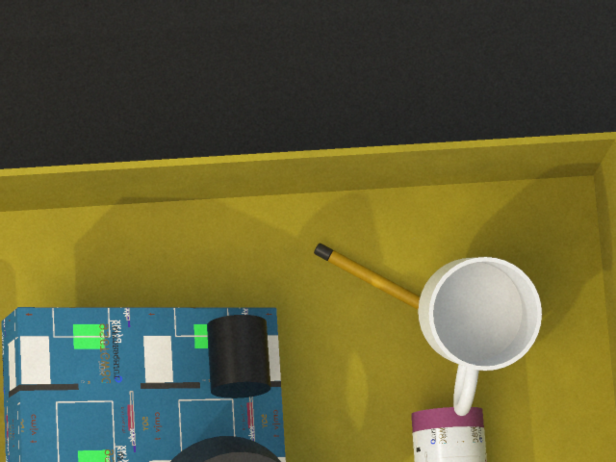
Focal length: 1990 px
**Question:** what depth is the cylinder at (x=239, y=356) at
**Answer:** about 4.8 ft

**Question:** Estimate the camera's range to the pen at (x=367, y=275).
**Answer:** about 5.1 ft

**Question:** In this picture, how far from the camera is the mug at (x=478, y=319)?
**Answer:** about 5.0 ft

**Question:** For the log: distance between the pen at (x=367, y=275) and point (x=509, y=199)?
**Answer:** about 0.4 ft

**Question:** How much distance separates the camera from point (x=509, y=199)?
**Answer:** about 5.2 ft

**Question:** Can you tell how far point (x=143, y=322) is from the camera?
**Answer:** about 4.8 ft

**Question:** Distance, point (x=108, y=384) to the cylinder at (x=239, y=356)?
**Answer:** about 0.3 ft

